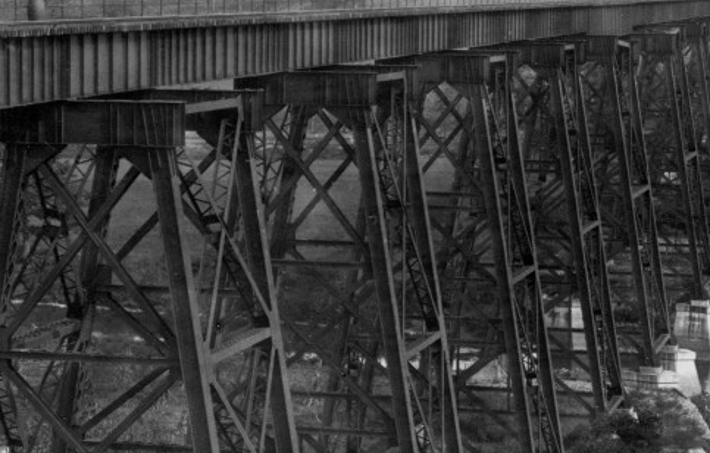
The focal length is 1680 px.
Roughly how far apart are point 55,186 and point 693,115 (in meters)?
36.7

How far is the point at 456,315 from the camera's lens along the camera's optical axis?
26794mm

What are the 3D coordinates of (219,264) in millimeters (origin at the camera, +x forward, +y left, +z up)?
(16381, 1320, -365)

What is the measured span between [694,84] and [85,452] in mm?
44513

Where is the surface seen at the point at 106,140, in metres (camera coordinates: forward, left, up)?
(15.64, 2.32, 0.81)

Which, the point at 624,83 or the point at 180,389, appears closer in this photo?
the point at 180,389

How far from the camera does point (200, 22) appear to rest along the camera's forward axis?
1774cm

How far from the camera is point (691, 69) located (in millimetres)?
58700

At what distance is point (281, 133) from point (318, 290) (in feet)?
69.1

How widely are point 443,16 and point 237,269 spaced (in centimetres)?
935

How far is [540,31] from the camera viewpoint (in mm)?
31386

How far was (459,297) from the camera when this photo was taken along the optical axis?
27515 millimetres

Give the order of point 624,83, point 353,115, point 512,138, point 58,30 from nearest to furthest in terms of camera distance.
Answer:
point 58,30, point 353,115, point 512,138, point 624,83

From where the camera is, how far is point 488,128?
984 inches

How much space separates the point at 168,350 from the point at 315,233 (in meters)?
34.9

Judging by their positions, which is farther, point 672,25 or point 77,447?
point 672,25

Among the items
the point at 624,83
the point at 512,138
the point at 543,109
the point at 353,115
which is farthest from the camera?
the point at 624,83

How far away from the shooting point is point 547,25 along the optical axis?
32.0 meters

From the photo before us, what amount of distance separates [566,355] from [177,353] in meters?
14.8

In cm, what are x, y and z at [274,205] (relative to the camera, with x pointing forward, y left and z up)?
(2145, 103, 27)

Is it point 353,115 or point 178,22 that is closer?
point 178,22

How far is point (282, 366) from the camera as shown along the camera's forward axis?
1727cm

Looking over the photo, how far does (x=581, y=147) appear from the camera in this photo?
31.7 meters
